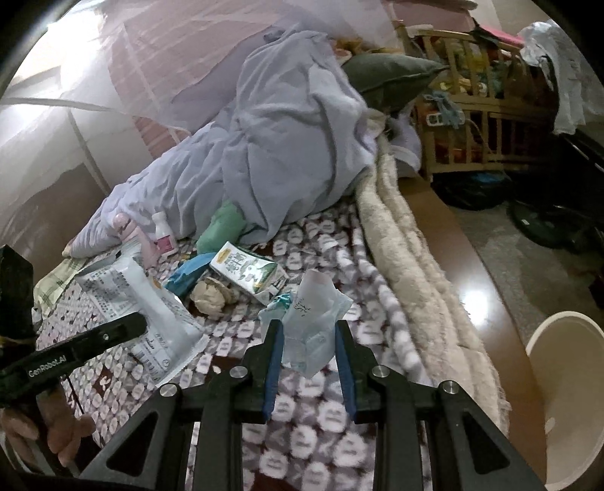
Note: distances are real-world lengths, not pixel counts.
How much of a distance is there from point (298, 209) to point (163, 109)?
0.42 metres

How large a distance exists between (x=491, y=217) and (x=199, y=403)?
1197 mm

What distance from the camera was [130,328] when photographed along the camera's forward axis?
13.1 centimetres

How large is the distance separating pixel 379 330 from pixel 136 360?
14.66 inches

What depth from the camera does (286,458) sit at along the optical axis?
0.426 ft

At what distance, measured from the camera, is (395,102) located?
348 mm

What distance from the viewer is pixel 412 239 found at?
22.5cm

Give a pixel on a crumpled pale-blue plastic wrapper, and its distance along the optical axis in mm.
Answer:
[313, 321], 109 mm

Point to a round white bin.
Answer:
(563,397)

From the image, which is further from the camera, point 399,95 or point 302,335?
point 399,95

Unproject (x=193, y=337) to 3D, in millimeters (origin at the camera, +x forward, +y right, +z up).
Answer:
(170, -91, -75)

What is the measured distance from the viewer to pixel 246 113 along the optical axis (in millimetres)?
317

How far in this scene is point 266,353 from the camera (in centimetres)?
8.6

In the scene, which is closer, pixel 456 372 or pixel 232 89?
pixel 456 372

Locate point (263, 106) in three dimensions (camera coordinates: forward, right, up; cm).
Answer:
(29.4, -5.5, 20.3)

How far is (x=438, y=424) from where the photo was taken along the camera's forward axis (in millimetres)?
49

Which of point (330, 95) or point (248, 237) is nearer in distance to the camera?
point (330, 95)

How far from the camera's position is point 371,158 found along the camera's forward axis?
279 millimetres

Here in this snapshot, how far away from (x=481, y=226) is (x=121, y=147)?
2446mm
